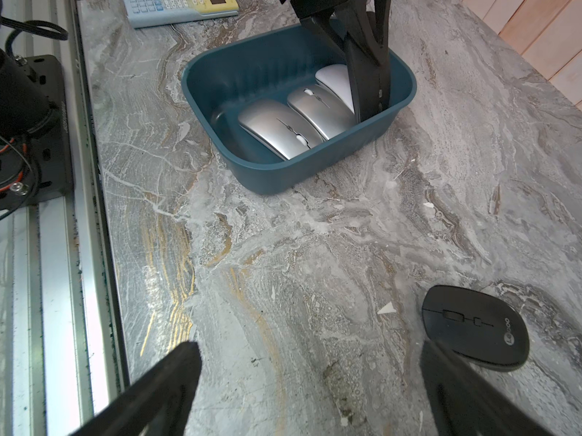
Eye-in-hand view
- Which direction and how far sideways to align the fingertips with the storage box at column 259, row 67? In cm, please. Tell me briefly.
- From here, 7.0 centimeters left.
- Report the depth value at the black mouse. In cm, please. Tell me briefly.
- Its depth is about 21.6 centimeters.
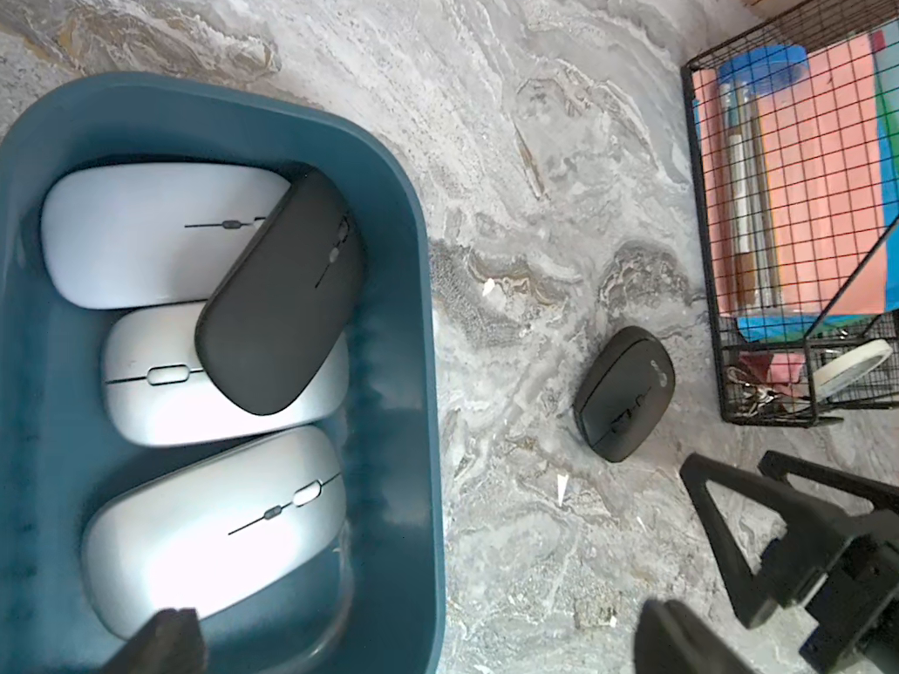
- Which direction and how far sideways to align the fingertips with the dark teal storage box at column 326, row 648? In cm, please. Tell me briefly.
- From here, 4.4 centimeters left.
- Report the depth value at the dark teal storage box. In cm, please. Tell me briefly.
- Its depth is about 27.9 centimeters.
